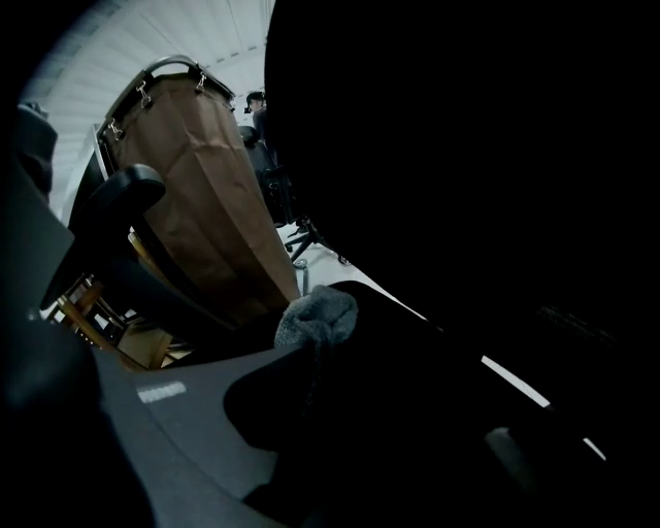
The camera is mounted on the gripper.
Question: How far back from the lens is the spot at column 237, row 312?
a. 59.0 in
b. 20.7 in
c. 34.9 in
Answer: b

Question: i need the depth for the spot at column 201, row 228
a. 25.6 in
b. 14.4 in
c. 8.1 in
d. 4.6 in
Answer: b

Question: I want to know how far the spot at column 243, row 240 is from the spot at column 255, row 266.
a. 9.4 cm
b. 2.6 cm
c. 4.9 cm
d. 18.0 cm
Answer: a

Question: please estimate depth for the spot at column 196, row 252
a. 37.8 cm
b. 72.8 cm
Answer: a

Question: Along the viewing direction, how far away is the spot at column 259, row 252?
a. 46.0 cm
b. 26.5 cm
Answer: a

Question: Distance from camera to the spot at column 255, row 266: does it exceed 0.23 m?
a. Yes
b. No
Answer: a

